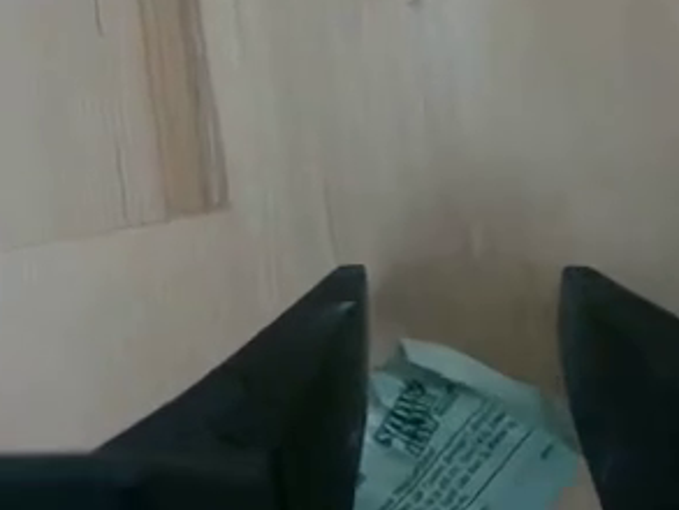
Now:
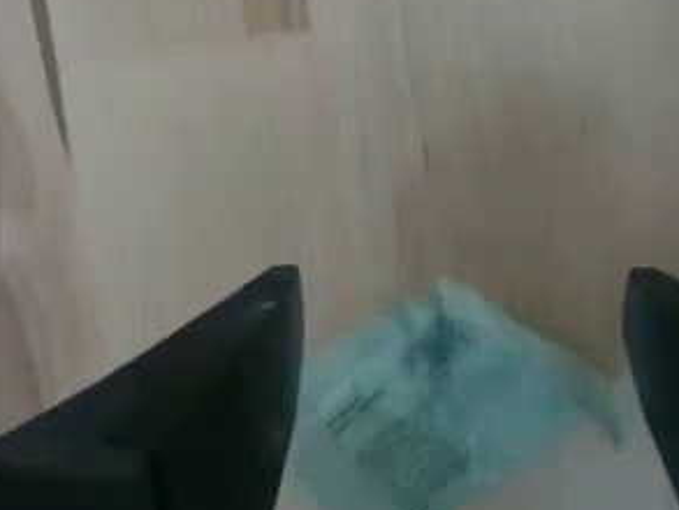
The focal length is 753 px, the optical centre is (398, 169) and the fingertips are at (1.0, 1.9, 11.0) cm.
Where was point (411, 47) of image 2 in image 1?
[332, 222]
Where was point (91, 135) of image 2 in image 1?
out of view
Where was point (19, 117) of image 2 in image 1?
out of view
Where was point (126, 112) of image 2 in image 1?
[35, 302]
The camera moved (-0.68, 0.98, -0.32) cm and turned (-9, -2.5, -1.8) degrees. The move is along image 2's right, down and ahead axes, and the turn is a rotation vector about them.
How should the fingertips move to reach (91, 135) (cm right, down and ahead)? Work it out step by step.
Match in image 1: out of view, so can't triangulate
Depth ~ 12.3 cm
Right of the camera = (x - centre x) * depth / focal length = (91 - 398) * 12.3 / 753 = -5.0 cm
Down from the camera = (y - centre y) * depth / focal length = (135 - 169) * 12.3 / 753 = -0.6 cm
Offset = (right, down, depth) - fingertips = (-5.0, -0.6, 12.3) - (1.0, 1.9, 11.0) = (-6.0, -2.5, 1.3) cm
Between the fingers? no
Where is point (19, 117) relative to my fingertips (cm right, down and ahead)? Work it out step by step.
Match in image 1: out of view, so can't triangulate
Depth ~ 12.4 cm
Right of the camera = (x - centre x) * depth / focal length = (19 - 398) * 12.4 / 753 = -6.2 cm
Down from the camera = (y - centre y) * depth / focal length = (117 - 169) * 12.4 / 753 = -0.9 cm
Offset = (right, down, depth) - fingertips = (-6.2, -0.9, 12.4) - (1.0, 1.9, 11.0) = (-7.2, -2.8, 1.4) cm
Between the fingers? no
